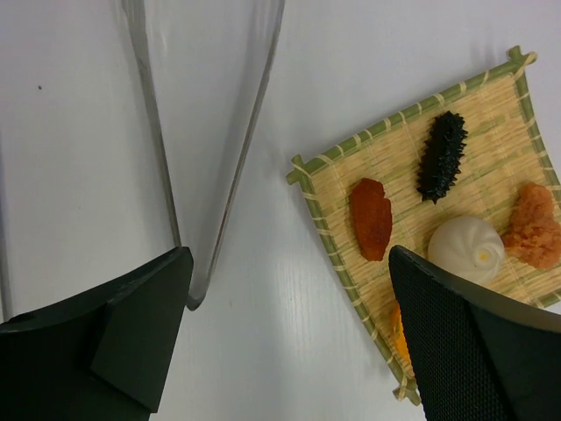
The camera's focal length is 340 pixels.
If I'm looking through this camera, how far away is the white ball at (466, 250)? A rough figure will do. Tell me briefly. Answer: Roughly 10in from the viewpoint.
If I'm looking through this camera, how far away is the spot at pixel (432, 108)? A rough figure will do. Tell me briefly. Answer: Roughly 11in from the viewpoint.
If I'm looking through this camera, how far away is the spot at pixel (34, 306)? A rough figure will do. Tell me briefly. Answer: Roughly 11in from the viewpoint.
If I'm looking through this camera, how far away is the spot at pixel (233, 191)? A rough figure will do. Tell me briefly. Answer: Roughly 11in from the viewpoint.
